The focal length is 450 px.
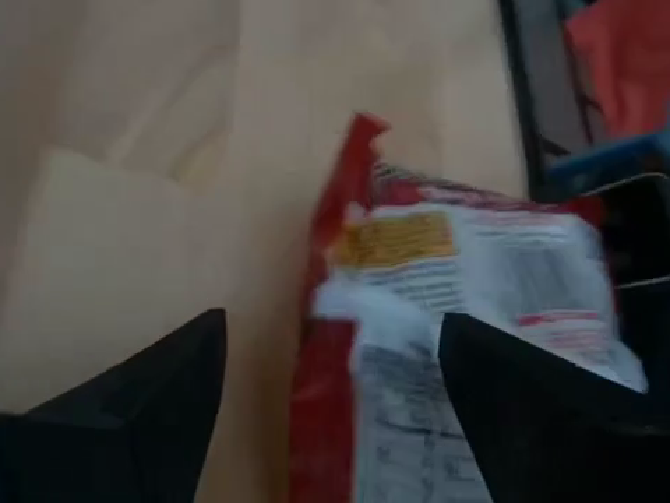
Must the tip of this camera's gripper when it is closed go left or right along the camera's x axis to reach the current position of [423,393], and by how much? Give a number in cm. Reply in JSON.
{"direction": "right", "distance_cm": 2.0}

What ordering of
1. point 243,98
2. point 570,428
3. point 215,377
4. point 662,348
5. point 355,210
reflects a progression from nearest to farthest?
point 570,428, point 215,377, point 355,210, point 243,98, point 662,348

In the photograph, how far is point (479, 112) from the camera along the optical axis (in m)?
0.233

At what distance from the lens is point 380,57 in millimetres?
204

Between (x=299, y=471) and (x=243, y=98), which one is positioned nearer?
(x=299, y=471)

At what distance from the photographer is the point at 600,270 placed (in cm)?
15.0

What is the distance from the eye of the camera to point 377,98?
0.193 meters

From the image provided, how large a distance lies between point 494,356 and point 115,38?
13.9cm

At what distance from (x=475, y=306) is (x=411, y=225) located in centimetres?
2.8

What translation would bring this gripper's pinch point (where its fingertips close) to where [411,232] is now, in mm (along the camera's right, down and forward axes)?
(20, -25, 20)

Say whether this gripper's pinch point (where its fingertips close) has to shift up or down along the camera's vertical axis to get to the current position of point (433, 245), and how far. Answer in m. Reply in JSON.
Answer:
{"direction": "up", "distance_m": 0.022}

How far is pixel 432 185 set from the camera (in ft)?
0.473

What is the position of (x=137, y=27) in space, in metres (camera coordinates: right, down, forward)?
(-0.063, -0.072, 0.140)

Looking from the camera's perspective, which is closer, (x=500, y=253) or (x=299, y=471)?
(x=299, y=471)

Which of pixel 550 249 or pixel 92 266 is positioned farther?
pixel 550 249

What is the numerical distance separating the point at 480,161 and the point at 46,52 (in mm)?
180

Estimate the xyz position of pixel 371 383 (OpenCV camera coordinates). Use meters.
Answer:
(0.008, 0.031, 0.106)

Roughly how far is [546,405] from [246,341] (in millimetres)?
80

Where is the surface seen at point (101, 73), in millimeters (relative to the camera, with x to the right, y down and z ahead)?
(-70, -53, 129)

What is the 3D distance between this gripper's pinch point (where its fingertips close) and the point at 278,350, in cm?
2.9

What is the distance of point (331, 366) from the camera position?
0.351 ft

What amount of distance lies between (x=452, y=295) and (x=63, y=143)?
113 millimetres

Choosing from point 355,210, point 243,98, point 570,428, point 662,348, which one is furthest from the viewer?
point 662,348

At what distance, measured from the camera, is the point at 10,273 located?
10.0 cm

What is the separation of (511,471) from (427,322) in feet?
0.137

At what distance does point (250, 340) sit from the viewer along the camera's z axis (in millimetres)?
128

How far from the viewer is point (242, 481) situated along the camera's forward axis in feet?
0.373
